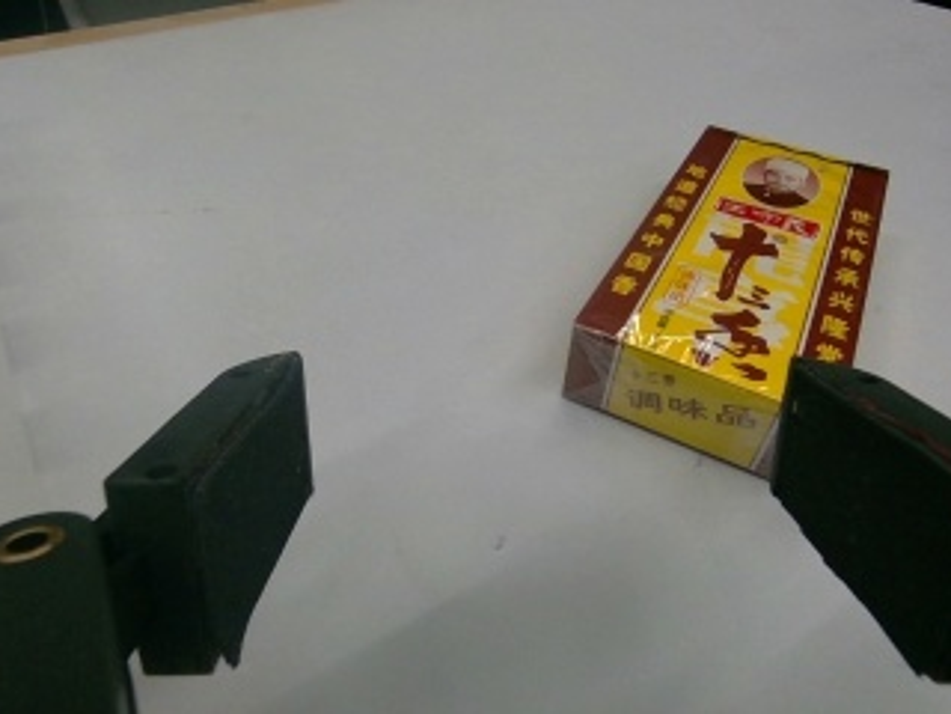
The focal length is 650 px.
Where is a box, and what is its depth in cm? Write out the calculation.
Position in the image: (729, 293)
Edges: (628, 245), (857, 337)
Apparent size = √((857 − 628)² + (337 − 245)²) = 247 px
Real size ≈ 5.7 cm
Distance = focal length × real size ÷ apparent size = 650 × 5.7 ÷ 247 = 15.0 cm
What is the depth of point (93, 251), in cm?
19.7
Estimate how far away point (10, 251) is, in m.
0.195
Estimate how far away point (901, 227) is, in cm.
22.1
